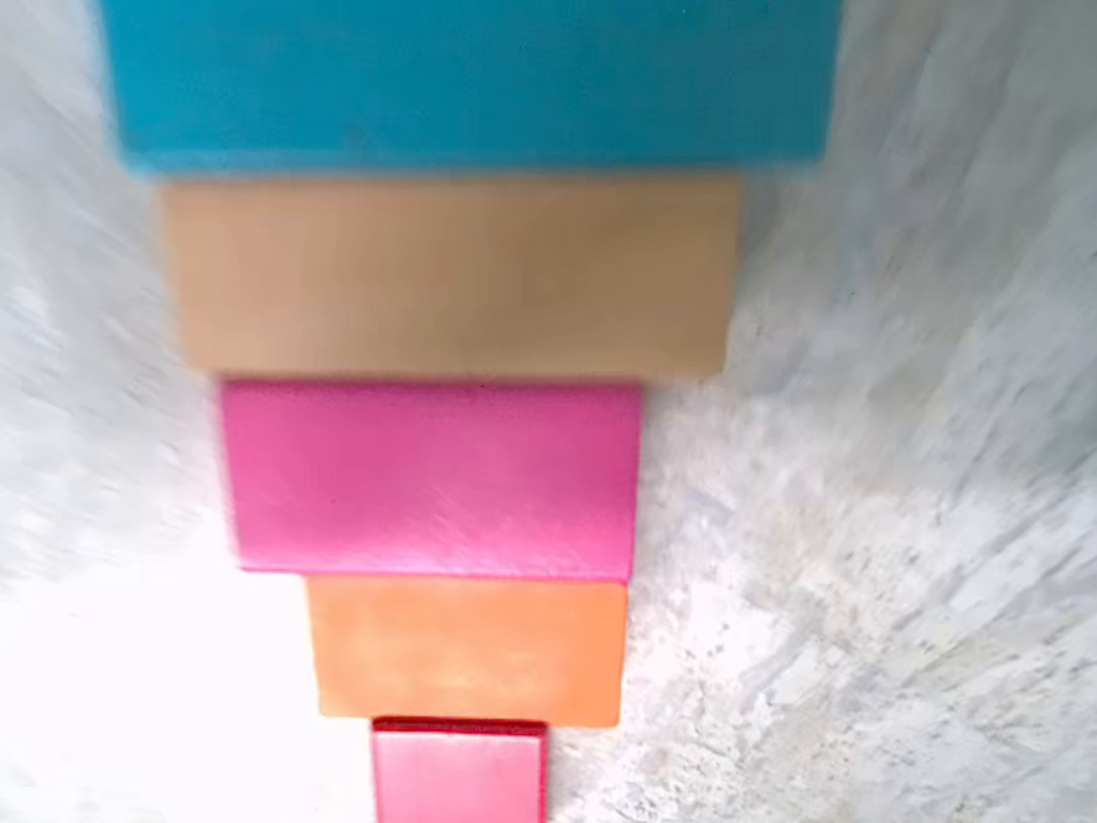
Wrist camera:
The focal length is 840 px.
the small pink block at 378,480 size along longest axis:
5.6 centimetres.
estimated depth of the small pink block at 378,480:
11.6 centimetres.
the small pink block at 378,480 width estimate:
2.5 centimetres.
